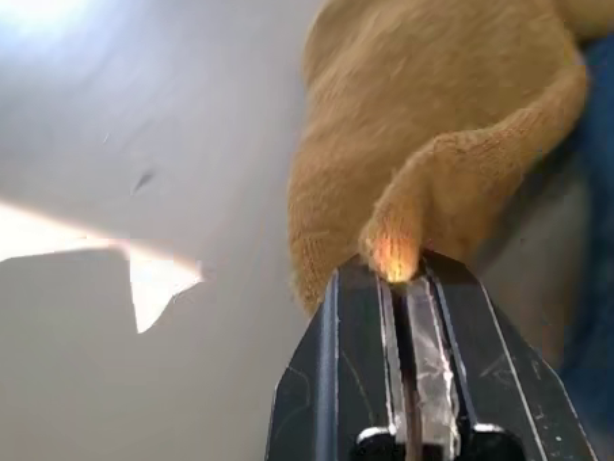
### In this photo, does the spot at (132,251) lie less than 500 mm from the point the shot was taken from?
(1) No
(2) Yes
2

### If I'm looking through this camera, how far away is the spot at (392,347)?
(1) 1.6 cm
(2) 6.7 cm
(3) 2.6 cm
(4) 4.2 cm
2

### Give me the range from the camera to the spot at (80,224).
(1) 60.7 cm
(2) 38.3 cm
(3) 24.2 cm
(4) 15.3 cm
3

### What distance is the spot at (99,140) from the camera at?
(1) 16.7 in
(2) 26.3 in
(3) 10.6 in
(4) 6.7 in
3

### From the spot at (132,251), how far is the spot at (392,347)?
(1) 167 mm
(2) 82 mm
1

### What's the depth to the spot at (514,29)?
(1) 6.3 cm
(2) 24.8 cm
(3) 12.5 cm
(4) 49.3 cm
3

